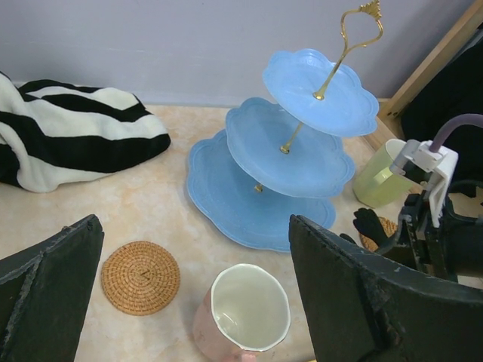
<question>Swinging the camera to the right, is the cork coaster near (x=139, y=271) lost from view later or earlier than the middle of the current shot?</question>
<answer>earlier</answer>
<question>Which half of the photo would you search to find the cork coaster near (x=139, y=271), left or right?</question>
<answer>left</answer>
